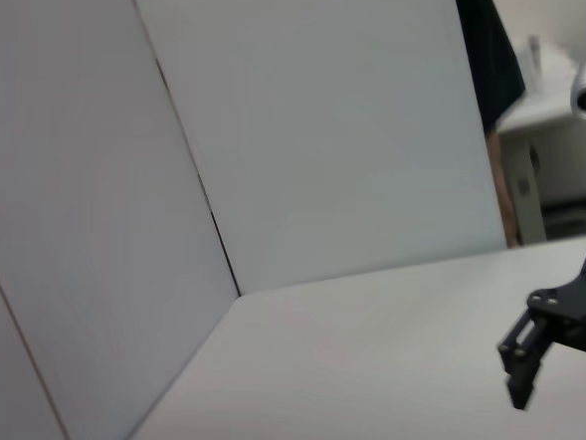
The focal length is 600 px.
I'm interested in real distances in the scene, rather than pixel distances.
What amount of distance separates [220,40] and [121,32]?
124 mm

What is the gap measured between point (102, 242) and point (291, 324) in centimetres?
26.8

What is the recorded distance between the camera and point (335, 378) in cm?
63.9

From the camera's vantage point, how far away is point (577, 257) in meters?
0.734

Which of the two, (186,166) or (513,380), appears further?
(186,166)

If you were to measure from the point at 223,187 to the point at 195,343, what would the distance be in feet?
0.741

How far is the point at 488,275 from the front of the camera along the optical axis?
75.6 centimetres

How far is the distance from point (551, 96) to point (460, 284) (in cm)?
128.5

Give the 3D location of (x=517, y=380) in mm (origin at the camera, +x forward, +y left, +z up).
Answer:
(358, -131, -94)

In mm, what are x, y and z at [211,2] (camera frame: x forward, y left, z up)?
(780, 105, 279)

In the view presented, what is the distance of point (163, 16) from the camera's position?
80.2 cm

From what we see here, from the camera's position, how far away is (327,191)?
0.842 meters

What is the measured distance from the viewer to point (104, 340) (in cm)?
64.0

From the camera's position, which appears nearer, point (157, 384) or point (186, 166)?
point (157, 384)

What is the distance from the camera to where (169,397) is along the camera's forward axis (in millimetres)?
704

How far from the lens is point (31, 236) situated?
22.25 inches

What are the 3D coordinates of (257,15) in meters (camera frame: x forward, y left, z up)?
(0.772, 0.045, 0.260)

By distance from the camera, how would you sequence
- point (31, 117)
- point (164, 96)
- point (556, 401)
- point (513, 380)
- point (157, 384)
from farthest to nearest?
point (164, 96), point (157, 384), point (31, 117), point (556, 401), point (513, 380)

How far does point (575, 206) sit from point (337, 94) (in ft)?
4.718

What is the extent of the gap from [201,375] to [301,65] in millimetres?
410

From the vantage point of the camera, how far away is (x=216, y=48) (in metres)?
0.801

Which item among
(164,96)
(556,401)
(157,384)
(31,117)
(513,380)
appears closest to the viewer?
(513,380)

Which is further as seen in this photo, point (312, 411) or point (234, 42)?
point (234, 42)
